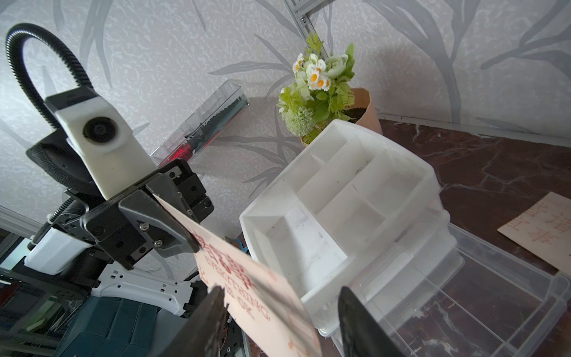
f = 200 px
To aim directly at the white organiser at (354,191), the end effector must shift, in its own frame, down.
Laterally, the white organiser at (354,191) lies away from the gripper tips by 10 cm to the right.
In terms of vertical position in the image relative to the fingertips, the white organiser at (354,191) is further up.
